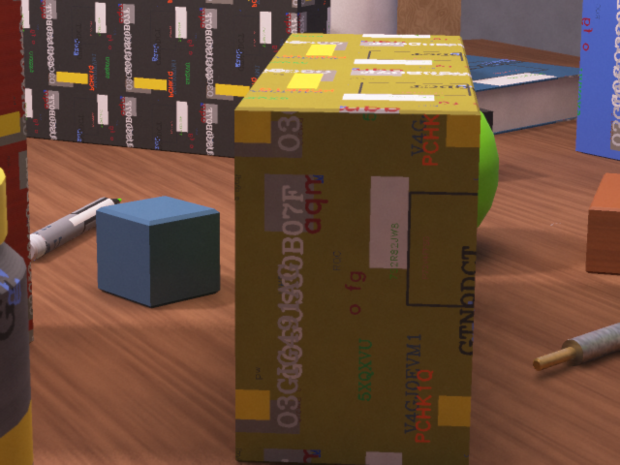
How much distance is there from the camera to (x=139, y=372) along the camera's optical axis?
47.4cm

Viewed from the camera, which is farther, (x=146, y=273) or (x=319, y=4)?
(x=319, y=4)

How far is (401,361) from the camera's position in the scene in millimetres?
394

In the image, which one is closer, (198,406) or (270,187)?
(270,187)

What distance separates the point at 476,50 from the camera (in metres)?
1.30

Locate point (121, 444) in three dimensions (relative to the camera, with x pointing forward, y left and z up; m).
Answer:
(0.416, 0.051, -0.057)

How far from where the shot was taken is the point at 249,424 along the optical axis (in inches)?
15.77

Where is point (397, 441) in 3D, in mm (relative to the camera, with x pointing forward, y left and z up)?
(399, -23, -54)

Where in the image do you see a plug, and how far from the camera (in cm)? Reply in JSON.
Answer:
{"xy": [583, 348], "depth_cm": 48.0}

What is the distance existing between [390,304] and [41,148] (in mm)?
484

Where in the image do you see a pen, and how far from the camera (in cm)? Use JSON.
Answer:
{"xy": [67, 228], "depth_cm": 62.8}

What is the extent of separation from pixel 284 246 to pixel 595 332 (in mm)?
143

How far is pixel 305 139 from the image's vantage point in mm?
382

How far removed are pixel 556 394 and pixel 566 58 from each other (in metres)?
0.83

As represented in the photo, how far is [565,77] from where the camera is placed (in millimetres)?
936

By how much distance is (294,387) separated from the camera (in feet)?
1.30

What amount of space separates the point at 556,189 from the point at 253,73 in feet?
0.56

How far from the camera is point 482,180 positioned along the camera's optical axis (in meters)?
0.59

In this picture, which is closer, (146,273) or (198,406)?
(198,406)
